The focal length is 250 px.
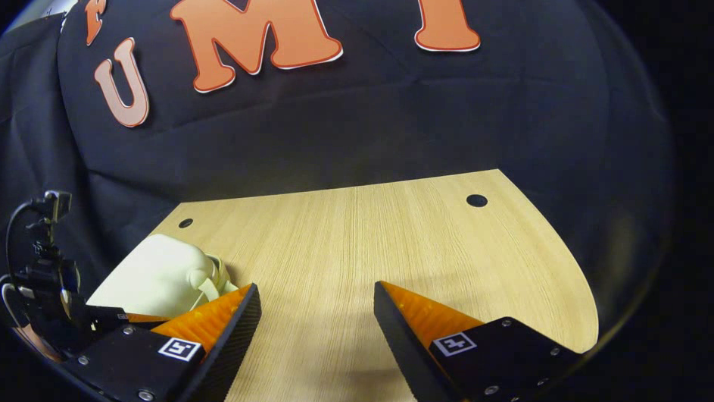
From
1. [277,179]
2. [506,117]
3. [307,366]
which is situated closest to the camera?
[307,366]

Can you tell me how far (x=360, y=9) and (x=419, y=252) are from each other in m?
0.53

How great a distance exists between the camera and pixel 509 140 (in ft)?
1.75

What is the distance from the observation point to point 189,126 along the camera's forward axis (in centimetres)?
48.2

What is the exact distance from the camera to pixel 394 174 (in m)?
0.62

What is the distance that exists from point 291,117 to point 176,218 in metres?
0.52

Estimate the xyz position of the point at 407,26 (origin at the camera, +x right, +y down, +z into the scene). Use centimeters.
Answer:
(12.0, -37.2, 34.9)

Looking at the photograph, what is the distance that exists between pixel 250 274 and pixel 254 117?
1.269 feet

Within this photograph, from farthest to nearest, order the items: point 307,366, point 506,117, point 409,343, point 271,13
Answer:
1. point 506,117
2. point 271,13
3. point 307,366
4. point 409,343

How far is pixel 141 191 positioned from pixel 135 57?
538 millimetres

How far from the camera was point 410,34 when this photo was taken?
1.189 feet

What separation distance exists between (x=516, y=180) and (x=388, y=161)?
0.41 meters

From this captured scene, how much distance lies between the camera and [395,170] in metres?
0.61

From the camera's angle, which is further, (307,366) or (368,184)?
(368,184)

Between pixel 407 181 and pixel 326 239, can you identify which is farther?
pixel 407 181

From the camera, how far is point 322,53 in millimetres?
386

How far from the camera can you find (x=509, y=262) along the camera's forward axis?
0.37 m

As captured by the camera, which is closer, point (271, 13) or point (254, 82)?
point (271, 13)

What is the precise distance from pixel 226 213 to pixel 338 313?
0.46m

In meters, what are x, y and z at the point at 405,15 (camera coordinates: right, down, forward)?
(0.117, -0.392, 0.332)

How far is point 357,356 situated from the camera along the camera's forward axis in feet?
0.93

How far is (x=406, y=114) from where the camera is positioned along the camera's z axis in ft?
1.62

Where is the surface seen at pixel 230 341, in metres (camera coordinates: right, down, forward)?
(-0.053, 0.075, 0.083)
